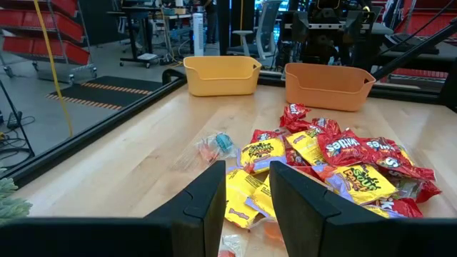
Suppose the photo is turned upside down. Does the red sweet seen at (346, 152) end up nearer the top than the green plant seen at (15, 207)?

no

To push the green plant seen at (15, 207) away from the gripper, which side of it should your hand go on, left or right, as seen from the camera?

right

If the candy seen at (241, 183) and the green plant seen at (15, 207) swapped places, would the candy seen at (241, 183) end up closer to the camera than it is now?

yes

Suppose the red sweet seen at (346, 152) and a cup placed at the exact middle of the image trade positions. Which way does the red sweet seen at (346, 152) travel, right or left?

left

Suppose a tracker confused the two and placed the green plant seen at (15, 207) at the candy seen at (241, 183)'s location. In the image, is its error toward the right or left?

right

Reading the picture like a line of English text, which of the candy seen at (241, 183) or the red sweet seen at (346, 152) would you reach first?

the candy

